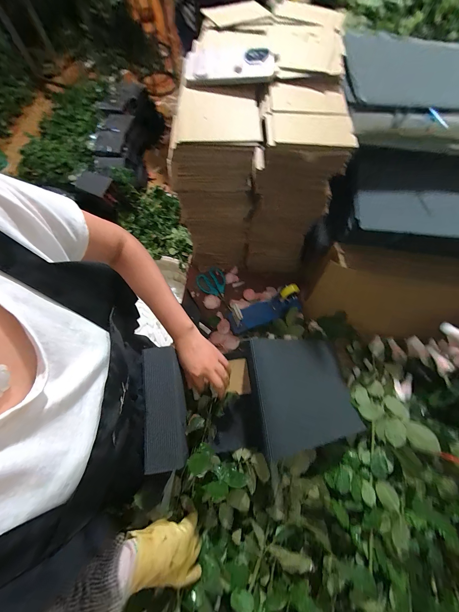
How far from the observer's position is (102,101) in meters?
1.70

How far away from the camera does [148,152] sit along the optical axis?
2.14 meters

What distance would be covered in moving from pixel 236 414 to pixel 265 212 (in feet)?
1.55

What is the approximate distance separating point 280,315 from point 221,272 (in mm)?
223

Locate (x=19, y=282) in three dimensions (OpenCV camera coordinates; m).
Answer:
(-0.185, -0.020, 0.214)

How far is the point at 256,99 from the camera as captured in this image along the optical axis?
1.531ft

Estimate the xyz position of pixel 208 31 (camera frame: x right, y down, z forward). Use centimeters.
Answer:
(-4.4, -58.4, 52.4)

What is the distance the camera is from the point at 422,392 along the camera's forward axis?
55.0 cm

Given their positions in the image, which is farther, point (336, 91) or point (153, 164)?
point (153, 164)

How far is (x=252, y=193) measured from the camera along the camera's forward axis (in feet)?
1.65

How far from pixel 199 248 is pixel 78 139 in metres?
1.64

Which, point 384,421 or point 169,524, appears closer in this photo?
point 169,524

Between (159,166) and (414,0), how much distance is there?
1849mm

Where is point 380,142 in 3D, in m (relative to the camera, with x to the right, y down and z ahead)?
(0.315, -0.341, 0.504)

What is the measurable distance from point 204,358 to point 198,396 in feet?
0.35

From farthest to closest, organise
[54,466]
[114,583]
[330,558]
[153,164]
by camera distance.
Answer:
[153,164], [330,558], [114,583], [54,466]

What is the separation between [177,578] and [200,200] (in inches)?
26.59

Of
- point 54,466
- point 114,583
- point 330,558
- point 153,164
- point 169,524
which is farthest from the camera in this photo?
point 153,164

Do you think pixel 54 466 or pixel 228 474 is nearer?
pixel 54 466

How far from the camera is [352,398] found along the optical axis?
572 mm

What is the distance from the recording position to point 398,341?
65.4 cm

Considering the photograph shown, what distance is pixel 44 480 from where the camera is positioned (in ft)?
0.62

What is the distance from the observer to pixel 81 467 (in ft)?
0.71
